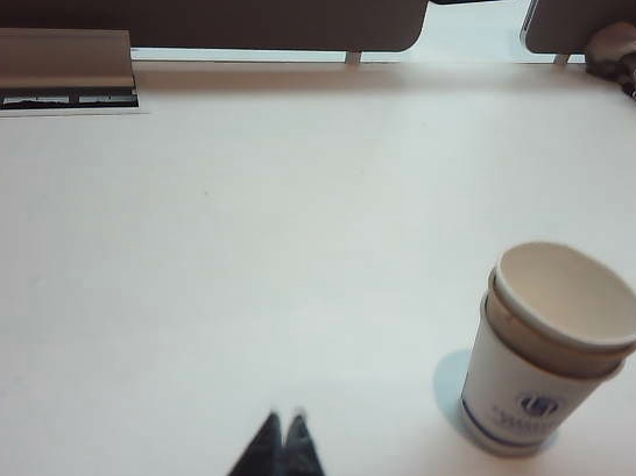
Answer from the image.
Pixel <493, 52> lies at roughly 930mm from the camera.
Measured from the camera, pixel <84, 312> is 363mm away.
Measured from the camera, the farther of pixel <226, 191> and pixel <579, 37> is pixel <579, 37>.
Depth-wise, of pixel <34, 378> and pixel <357, 334>, the nearer is pixel <34, 378>.
